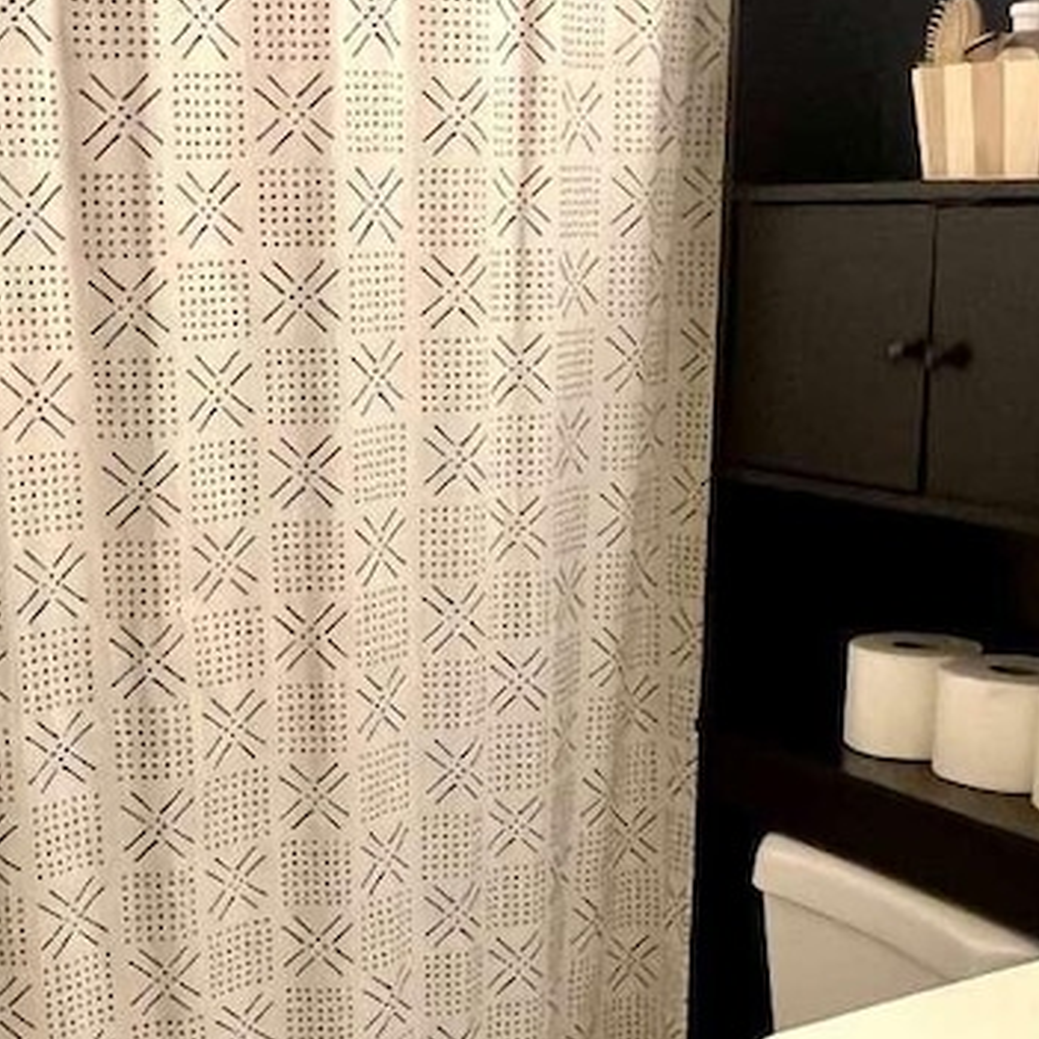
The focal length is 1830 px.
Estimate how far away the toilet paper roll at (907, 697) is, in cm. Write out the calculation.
Edges: (844, 654), (981, 654)
Actual span ≈ 13.4 cm
Span in pixels = 981 − 844 = 137 px
Depth = focal length × actual span ÷ span in pixels = 1830 × 13.4 ÷ 137 = 179.0 cm
